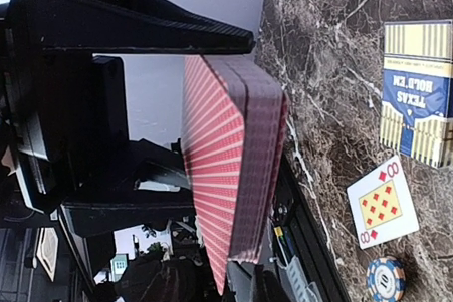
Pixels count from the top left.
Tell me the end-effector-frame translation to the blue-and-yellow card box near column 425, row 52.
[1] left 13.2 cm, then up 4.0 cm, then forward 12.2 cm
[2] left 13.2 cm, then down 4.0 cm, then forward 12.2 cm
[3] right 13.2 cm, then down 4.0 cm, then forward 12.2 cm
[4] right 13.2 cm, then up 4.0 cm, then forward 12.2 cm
[4]
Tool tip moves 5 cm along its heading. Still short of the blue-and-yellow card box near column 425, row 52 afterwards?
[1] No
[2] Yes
[2]
